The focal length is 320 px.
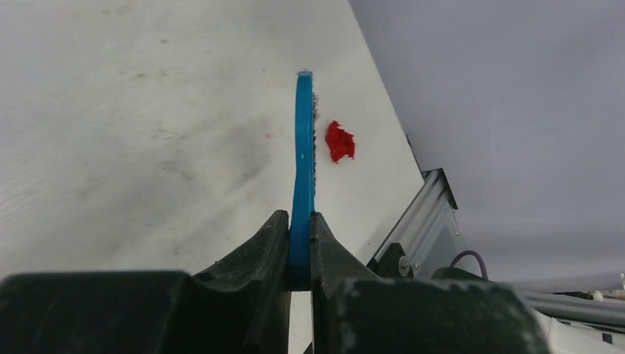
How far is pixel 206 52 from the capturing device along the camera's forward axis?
1.018ft

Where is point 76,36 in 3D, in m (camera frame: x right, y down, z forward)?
(-0.177, -0.109, 0.238)

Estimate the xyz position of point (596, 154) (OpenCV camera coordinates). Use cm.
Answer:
(40.4, -3.8, 44.6)

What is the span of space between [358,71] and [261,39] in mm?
174

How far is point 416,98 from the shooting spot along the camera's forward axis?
1.825 feet

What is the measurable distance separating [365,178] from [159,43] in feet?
0.979

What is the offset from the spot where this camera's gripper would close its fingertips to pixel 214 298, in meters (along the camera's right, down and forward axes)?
(-0.007, -0.002, -0.108)

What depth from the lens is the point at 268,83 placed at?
358mm

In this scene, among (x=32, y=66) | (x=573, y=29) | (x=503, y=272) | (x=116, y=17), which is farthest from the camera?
(x=503, y=272)

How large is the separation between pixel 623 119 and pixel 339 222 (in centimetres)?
39.2

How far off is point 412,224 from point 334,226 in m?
0.185

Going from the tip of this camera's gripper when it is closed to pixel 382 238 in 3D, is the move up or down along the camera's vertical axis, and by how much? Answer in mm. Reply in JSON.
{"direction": "down", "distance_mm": 67}

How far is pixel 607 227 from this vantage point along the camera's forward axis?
49.1 cm

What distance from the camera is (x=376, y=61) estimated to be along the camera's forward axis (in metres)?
0.560

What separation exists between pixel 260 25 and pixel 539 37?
364 millimetres

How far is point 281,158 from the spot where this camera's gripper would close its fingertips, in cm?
21.4

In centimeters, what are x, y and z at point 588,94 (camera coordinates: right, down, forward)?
(36.8, -11.4, 41.8)

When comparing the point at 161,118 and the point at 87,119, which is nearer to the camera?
the point at 87,119

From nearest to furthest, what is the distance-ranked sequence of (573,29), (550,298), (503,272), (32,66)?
1. (32,66)
2. (573,29)
3. (550,298)
4. (503,272)

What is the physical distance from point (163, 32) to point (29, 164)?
6.00 inches

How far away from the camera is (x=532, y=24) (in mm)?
413

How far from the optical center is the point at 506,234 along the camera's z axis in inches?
23.39

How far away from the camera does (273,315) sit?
0.250 feet

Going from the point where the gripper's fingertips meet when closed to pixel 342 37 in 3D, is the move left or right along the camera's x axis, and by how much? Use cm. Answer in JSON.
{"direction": "right", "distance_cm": 5.1}

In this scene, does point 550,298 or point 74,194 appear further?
point 550,298

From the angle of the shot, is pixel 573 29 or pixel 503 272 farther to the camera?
pixel 503 272

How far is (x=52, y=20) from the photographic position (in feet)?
0.752
